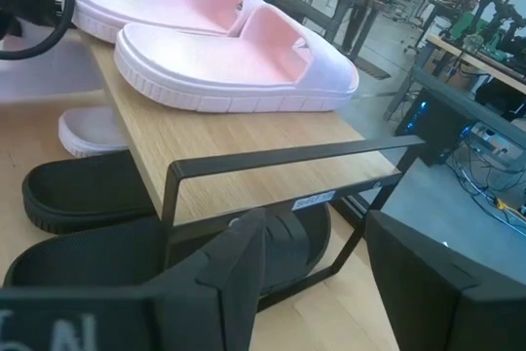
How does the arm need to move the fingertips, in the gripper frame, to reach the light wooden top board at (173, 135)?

left by 3.3 in / up by 0.3 in / forward by 4.0 in

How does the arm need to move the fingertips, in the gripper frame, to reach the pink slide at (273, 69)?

left by 1.0 in / up by 1.7 in / forward by 7.7 in

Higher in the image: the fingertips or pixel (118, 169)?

pixel (118, 169)

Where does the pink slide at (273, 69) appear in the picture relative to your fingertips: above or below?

above

